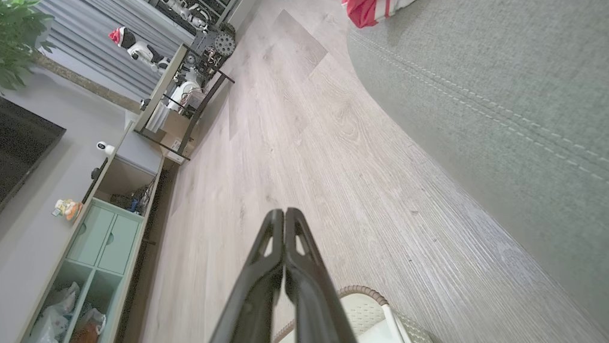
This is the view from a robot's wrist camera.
Depth of pixel [133, 330] from the viewer? 163 cm.
Depth of pixel [48, 154] from the viewer? 215 cm.
Depth of pixel [130, 260] from the viewer? 165 cm.
Depth of pixel [428, 268] from the viewer? 56 cm.
Depth of pixel [526, 142] from the viewer? 19 cm.
